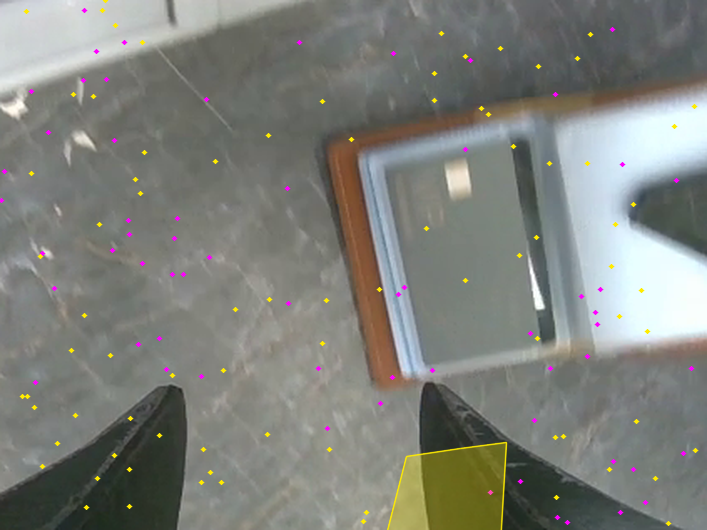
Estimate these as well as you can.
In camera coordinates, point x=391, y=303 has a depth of 29.1 centimetres.
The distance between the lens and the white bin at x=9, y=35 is 20.8 centimetres.
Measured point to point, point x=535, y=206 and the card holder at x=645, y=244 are 4.1 centimetres apart.
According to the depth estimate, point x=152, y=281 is 26.7 centimetres from the camera.
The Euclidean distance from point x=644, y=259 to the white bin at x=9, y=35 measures 22.2 centimetres.
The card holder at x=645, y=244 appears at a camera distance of 26.4 centimetres.
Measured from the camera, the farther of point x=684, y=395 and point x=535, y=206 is point x=684, y=395.
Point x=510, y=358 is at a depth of 29.2 centimetres.
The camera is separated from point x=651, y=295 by 26.8 centimetres.
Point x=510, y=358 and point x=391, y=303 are 5.2 centimetres apart.
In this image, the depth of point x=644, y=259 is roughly 26.5 centimetres.
